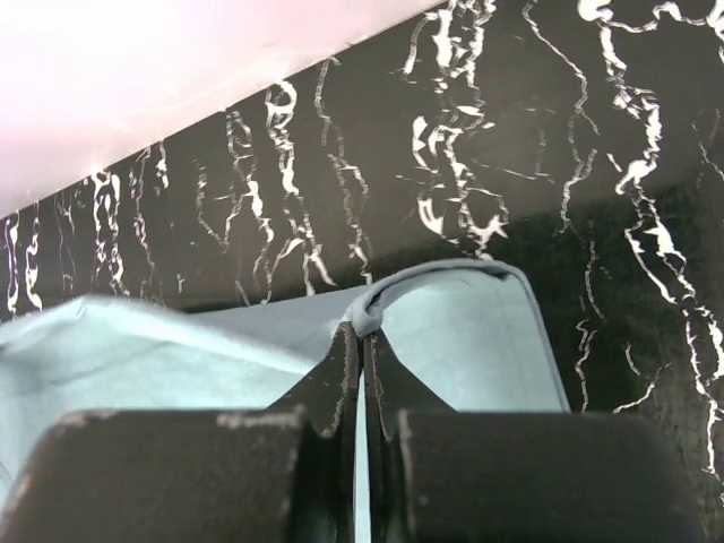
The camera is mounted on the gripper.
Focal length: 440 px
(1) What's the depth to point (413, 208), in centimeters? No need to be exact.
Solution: 29 cm.
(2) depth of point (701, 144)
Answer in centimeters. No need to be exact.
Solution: 22 cm.
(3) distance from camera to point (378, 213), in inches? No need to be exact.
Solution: 12 in.
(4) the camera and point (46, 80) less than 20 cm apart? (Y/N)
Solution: N.
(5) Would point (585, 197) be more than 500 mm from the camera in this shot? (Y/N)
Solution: N.
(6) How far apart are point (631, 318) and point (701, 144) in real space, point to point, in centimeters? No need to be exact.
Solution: 10 cm.
